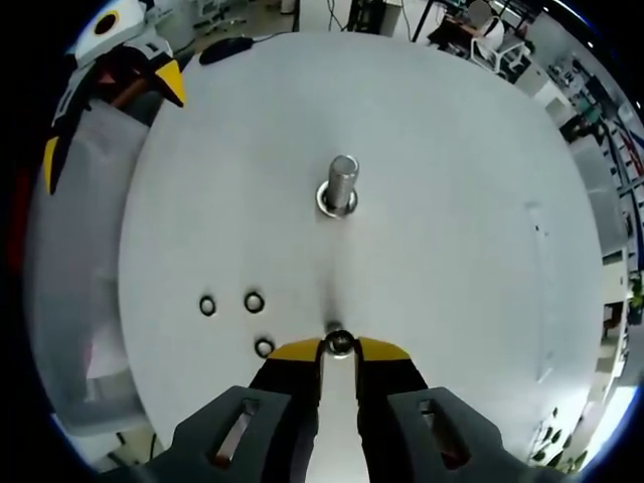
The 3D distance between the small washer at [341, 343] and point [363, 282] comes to 7.3 cm.
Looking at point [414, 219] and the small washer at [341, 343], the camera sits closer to the small washer at [341, 343].
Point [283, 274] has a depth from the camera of 17.5 cm.
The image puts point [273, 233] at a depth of 18.2 cm.
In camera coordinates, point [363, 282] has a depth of 17.9 cm.
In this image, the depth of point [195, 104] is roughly 21.7 cm.
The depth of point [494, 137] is 24.2 cm.
